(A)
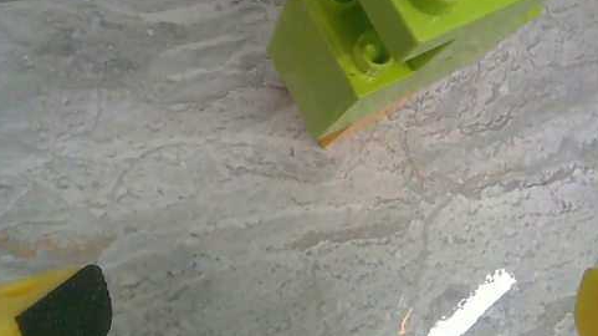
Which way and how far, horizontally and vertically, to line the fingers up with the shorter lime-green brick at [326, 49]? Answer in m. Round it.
0.00 metres left and 0.04 metres up

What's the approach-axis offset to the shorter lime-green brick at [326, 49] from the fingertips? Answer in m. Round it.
about 0.04 metres

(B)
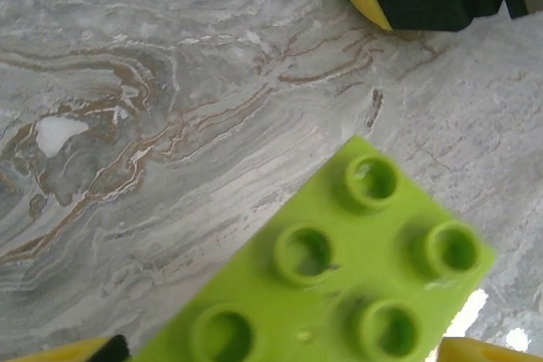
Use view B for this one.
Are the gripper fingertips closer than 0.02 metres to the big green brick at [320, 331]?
no

